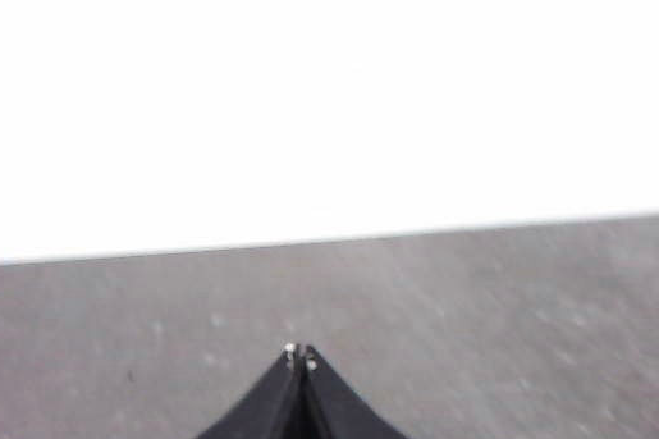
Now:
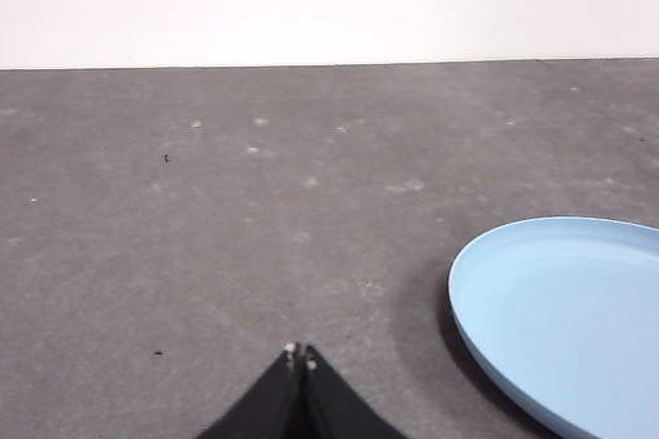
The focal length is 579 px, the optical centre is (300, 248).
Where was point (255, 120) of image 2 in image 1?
[210, 319]
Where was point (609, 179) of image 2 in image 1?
[522, 379]
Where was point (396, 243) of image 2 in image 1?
out of view
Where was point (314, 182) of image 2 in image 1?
hidden
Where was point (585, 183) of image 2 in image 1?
[501, 384]
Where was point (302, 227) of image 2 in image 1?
out of view
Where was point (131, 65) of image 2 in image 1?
[96, 253]
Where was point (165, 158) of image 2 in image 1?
[127, 373]
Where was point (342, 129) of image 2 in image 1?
[289, 326]
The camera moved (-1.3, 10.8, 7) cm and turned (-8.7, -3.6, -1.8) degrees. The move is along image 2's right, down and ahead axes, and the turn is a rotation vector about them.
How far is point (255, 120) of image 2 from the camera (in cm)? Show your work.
Same point in image 1: (210, 319)
Lens distortion: small
Without the rotation = (210, 319) rotated by (8.7, 3.6, 1.8) degrees = (247, 228)
Parallax in y = 228 - 120 = 108 px
Pixels from centre = 228 - 248 = -20 px
Depth = (focal length × move down - pixels from centre × move ahead) / parallax = (579 × 10.8 - (-20) × 7) / 108 = (6253.2 - (-140)) / 108 = 6393.2 / 108 = 59.2 cm
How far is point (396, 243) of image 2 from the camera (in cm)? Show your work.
Same point in image 1: out of view, so can't triangulate
Depth by eye ≈ 40.2 cm
